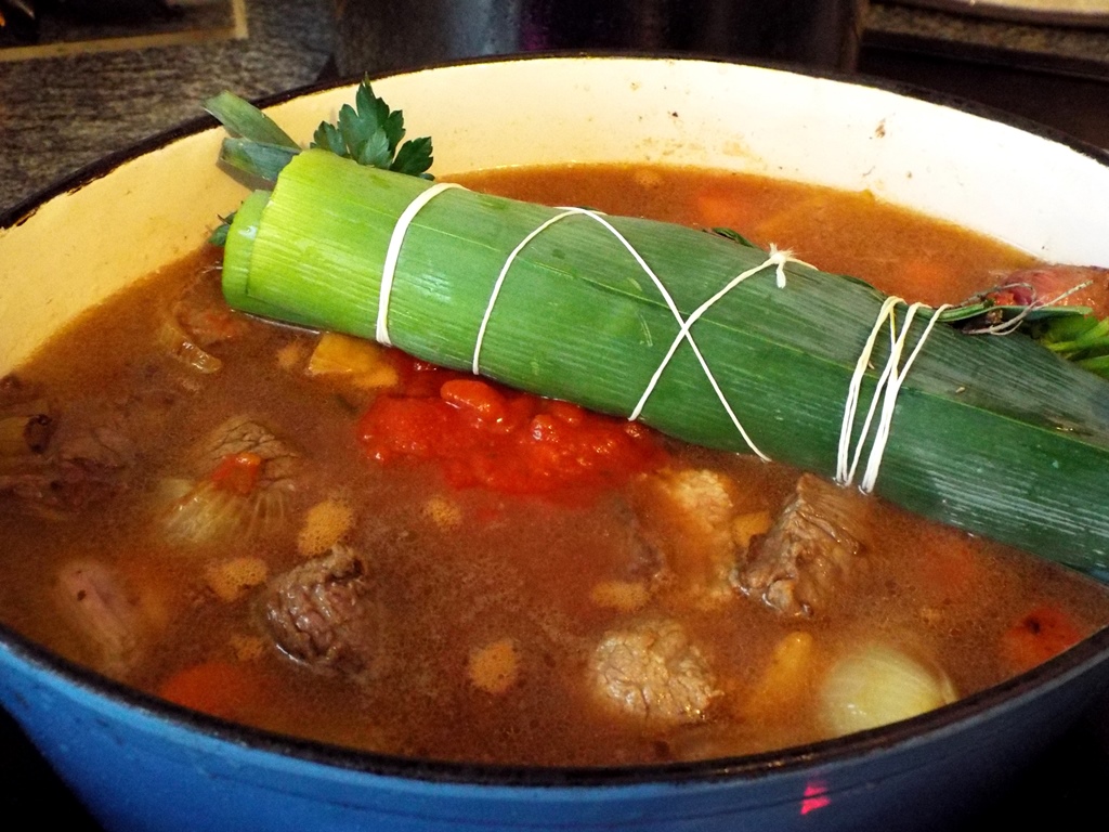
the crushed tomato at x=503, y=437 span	3in.
